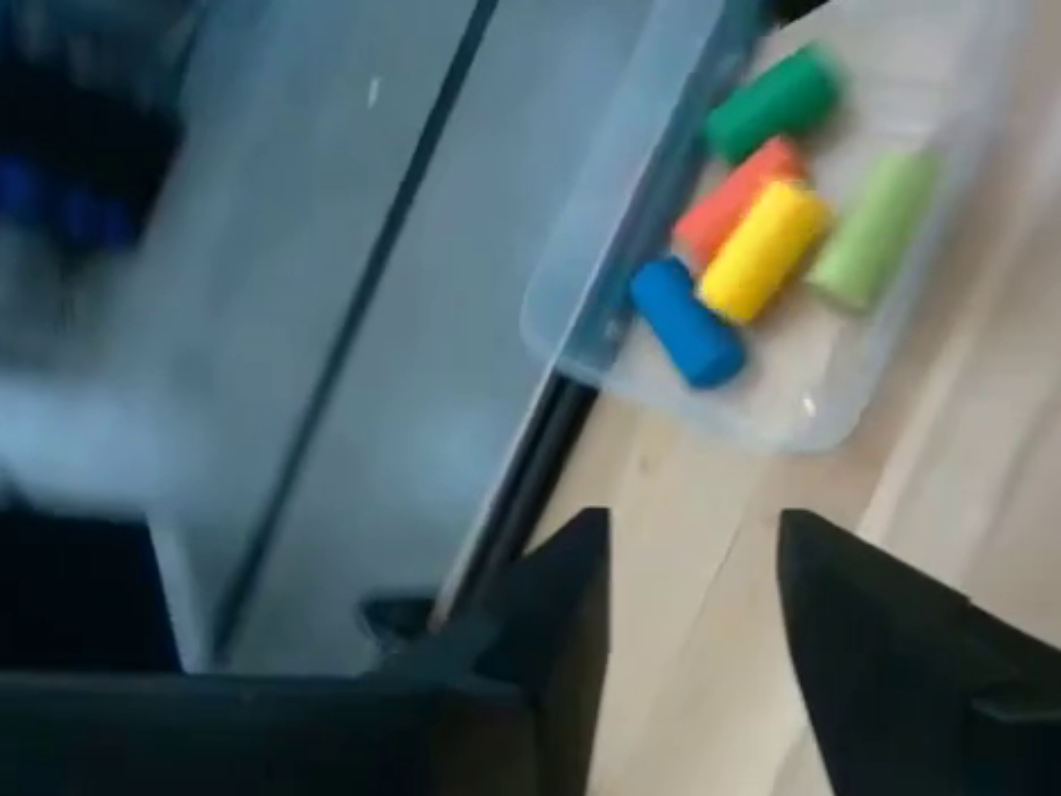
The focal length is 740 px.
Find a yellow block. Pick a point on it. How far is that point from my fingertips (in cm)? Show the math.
Where the fingertips would meet: pixel (673, 544), depth ≈ 11.0 cm
Yellow block: pixel (787, 218), depth ≈ 31.3 cm
Ahead = object depth - fingertip depth = 31.3 - 11.0 = 20.3 cm
Right of the fingertips ≈ 6.8 cm
Down from the fingertips ≈ -10.3 cm
Distance = sqrt(ahead^2 + right^2 + down^2) = sqrt(20.3^2 + 6.8^2 + (-10.3)^2) = 23.8 cm
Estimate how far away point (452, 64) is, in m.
1.83
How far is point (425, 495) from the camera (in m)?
1.61
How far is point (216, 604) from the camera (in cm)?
190.4
